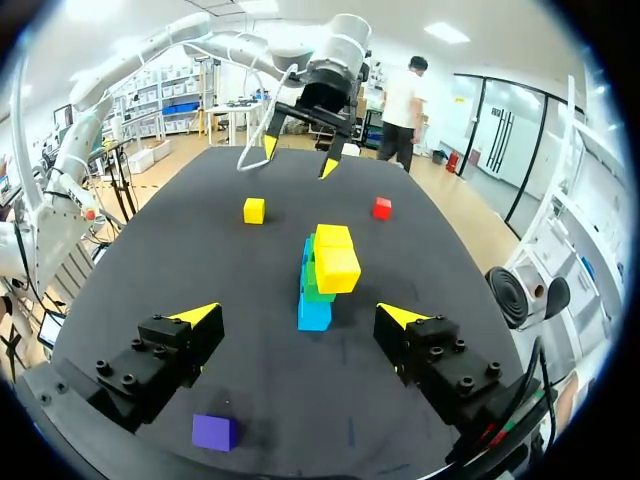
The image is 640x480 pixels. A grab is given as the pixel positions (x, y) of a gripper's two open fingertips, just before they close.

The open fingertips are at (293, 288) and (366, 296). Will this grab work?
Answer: Yes

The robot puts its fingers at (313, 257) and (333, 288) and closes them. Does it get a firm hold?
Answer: No

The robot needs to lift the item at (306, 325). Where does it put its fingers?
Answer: [[292, 268], [364, 274]]

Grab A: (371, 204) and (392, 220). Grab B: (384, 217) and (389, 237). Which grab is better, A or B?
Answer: A

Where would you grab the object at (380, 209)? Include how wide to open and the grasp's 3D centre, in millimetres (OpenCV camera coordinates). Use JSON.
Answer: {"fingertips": [[367, 208], [392, 215]], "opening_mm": 53, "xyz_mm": [146, -41, 396]}

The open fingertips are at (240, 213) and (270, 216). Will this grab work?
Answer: Yes

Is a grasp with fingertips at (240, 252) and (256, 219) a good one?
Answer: No

